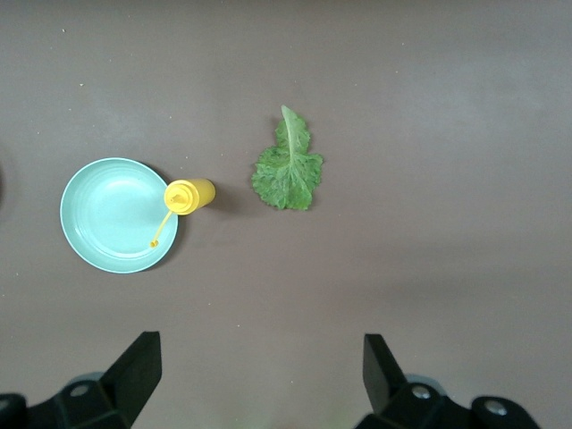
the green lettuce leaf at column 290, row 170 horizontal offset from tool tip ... Right: 0.018 m
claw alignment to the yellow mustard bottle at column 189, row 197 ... Left: 0.117 m, then up: 0.051 m
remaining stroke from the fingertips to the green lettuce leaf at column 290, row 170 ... 0.437 m
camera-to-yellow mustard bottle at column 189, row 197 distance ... 0.454 m
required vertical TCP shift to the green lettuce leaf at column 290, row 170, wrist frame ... Up: 0.088 m
